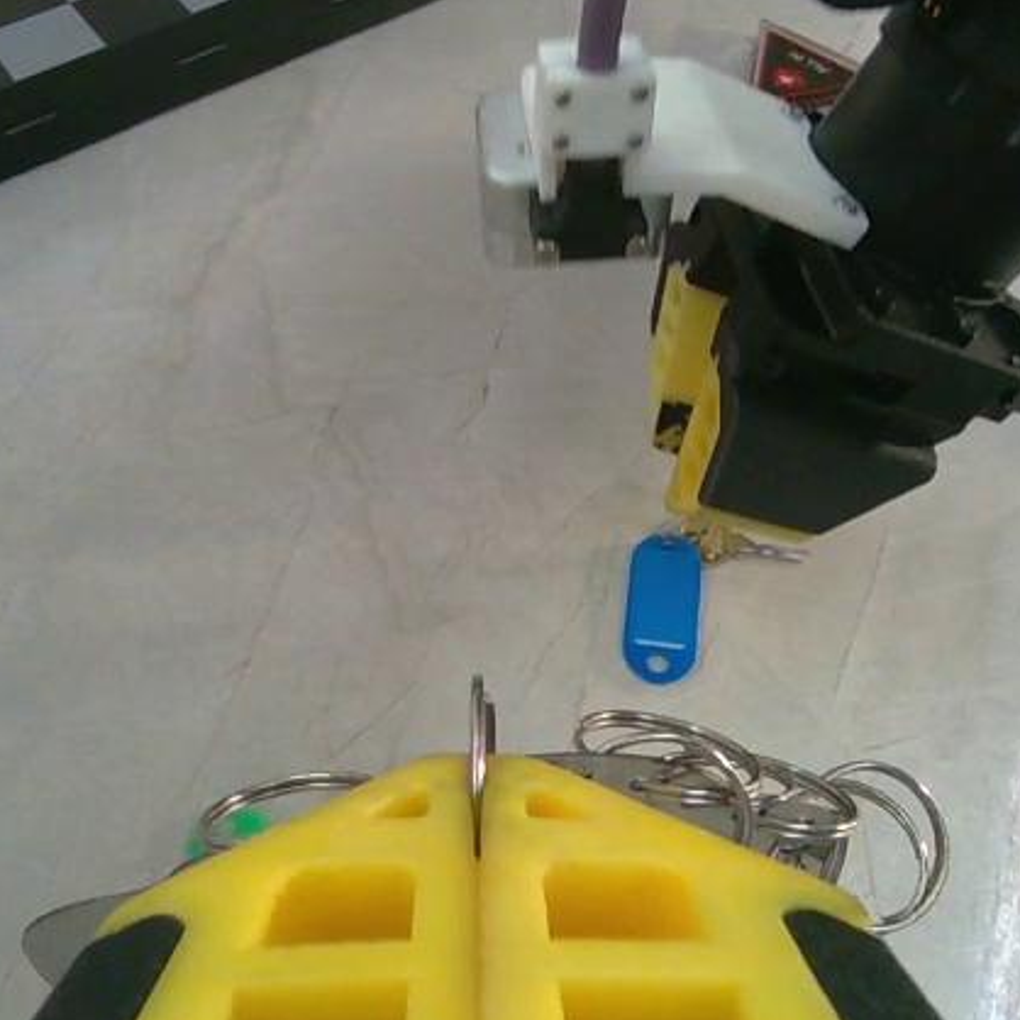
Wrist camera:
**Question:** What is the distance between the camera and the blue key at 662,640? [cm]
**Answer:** Somewhere near 28.5 centimetres.

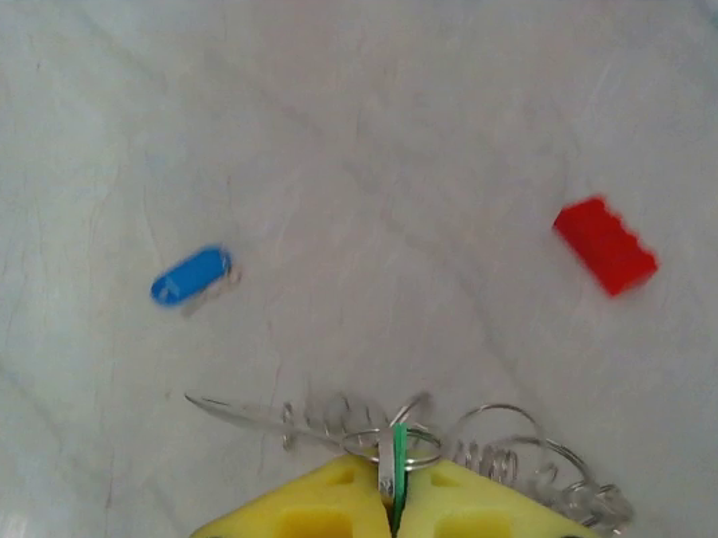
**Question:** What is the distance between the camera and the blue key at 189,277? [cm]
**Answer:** Somewhere near 29.8 centimetres.

